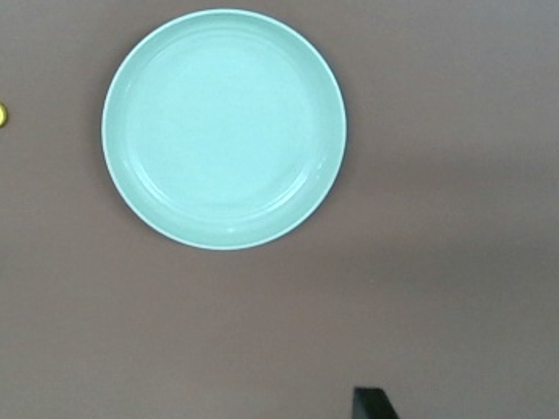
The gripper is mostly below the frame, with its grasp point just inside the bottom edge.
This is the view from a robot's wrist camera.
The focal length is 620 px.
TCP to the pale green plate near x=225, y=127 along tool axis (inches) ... 14.3
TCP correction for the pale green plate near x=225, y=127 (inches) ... right: 0.8; up: 2.4
